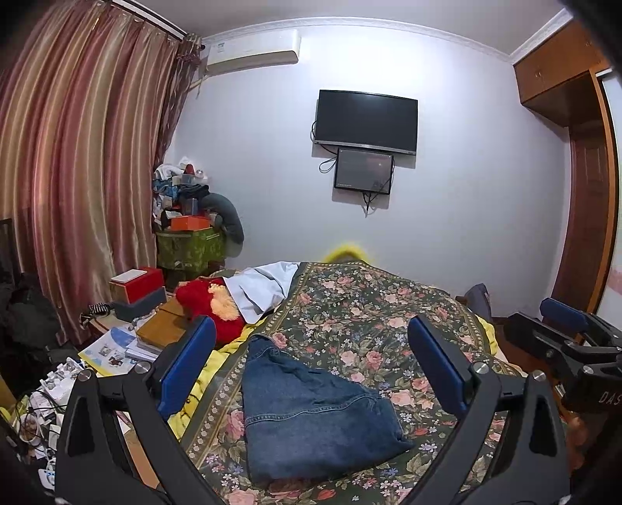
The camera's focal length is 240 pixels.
Q: depth from camera for the point at [166, 148]
(Unit: meters)
A: The point at [166, 148] is at a depth of 1.77 metres.
Q: I want to know how far the point at [176, 326] is from the camera. (Unit: meters)
A: The point at [176, 326] is at a depth of 0.68 metres.
Q: ok so the point at [156, 124] and the point at [175, 133], which one is further away from the camera in this shot
A: In terms of distance to the camera, between the point at [156, 124] and the point at [175, 133] the larger belongs to the point at [175, 133].
Q: depth of the point at [376, 403]
(Unit: meters)
A: Along the camera's viewing axis, the point at [376, 403] is 0.37 metres out.
Q: I want to know how far the point at [489, 216] is from the camera. (Unit: meters)
A: The depth of the point at [489, 216] is 1.52 metres.
Q: What distance is the point at [352, 424] from the camera at (meters)?
A: The point at [352, 424] lies at roughly 0.30 metres from the camera.
